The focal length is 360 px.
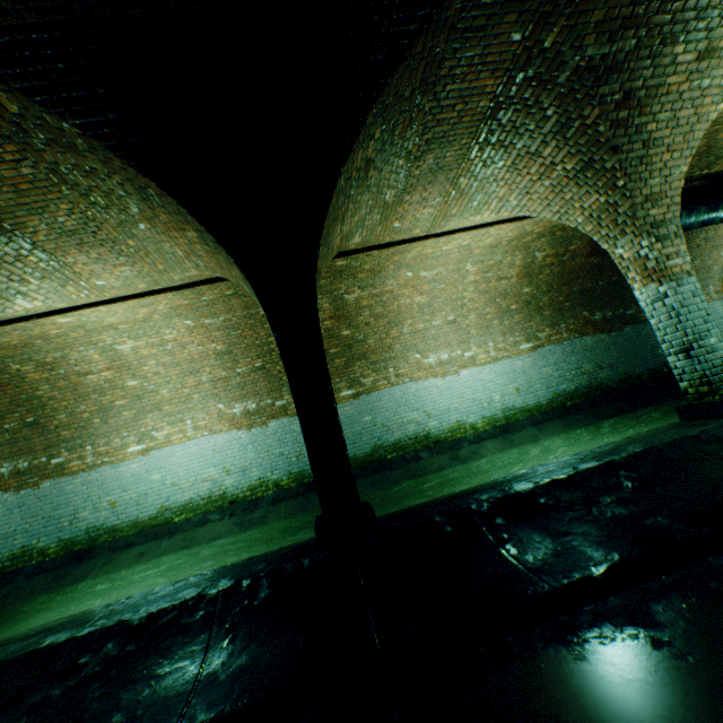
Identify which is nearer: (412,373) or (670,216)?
(670,216)

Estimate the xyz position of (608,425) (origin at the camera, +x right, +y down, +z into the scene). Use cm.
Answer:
(564, 146, 826)

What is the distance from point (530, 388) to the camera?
9.56 m

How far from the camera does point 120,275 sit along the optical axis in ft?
18.7

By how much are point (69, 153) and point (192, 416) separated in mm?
6166

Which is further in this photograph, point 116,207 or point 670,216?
point 670,216

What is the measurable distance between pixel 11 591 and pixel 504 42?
39.2ft

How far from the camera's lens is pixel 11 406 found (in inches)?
306

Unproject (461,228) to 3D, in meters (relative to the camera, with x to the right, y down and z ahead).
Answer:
(2.02, -2.68, 7.29)

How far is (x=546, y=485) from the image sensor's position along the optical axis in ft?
12.4

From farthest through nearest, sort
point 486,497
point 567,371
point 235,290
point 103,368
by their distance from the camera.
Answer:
point 567,371 → point 103,368 → point 235,290 → point 486,497

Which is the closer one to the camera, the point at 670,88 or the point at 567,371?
the point at 670,88

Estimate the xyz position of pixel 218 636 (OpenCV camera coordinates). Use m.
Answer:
(-1.14, 2.19, 2.88)

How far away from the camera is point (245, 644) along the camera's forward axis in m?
2.76

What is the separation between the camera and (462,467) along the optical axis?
7980mm

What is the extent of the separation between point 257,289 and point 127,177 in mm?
1624

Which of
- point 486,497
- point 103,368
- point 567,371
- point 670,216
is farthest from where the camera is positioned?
point 567,371

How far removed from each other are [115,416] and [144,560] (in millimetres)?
3194

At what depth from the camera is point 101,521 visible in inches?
312

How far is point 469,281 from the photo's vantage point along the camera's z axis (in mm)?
9133

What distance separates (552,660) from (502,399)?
7.86m

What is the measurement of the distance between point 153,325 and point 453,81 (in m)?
6.82

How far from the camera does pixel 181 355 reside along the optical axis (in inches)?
322
